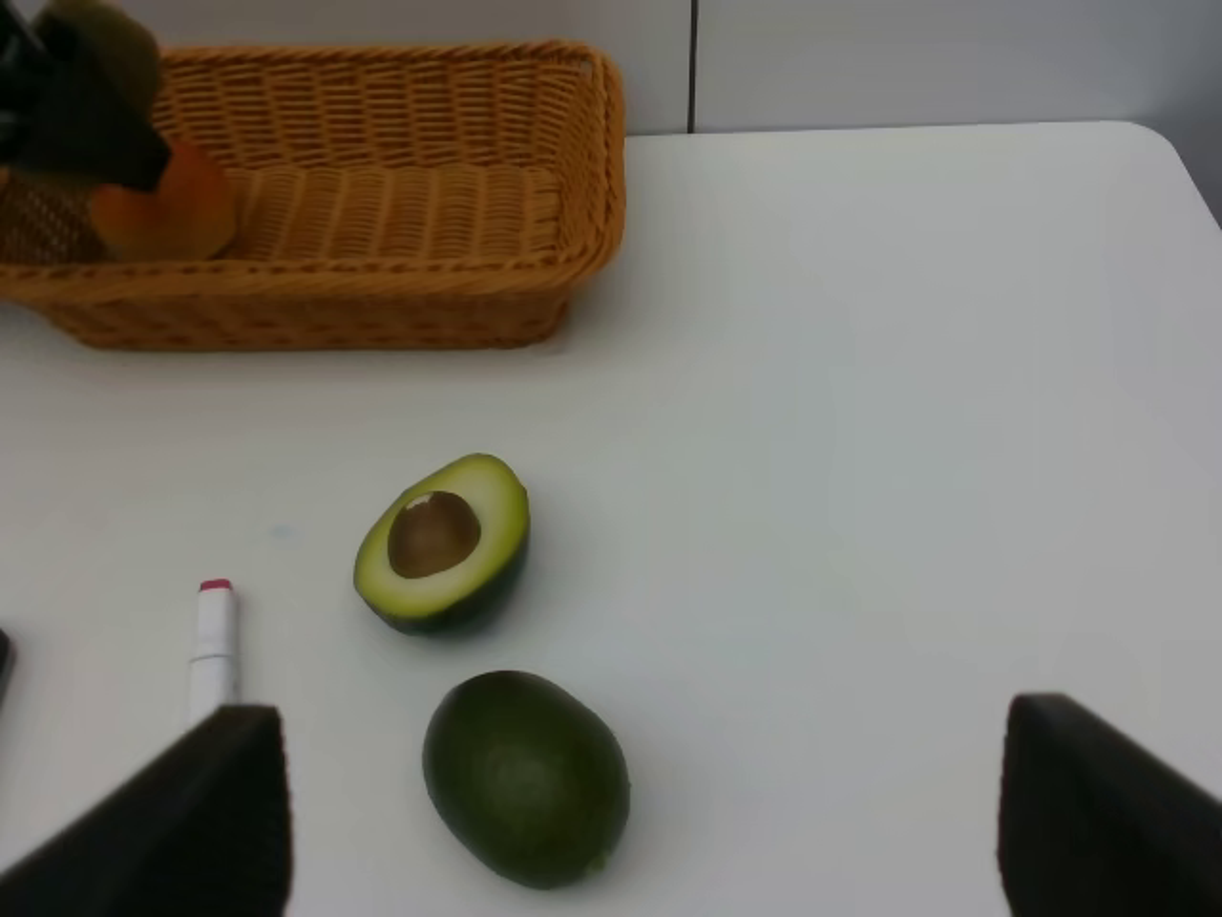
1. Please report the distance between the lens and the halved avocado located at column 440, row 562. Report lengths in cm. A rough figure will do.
43 cm
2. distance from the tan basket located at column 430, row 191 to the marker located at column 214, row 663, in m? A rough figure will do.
0.31 m
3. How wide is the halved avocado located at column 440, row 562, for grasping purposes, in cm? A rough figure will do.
7 cm
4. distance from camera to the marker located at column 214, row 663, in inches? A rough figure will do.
17 in
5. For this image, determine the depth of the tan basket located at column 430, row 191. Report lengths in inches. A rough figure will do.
25 in
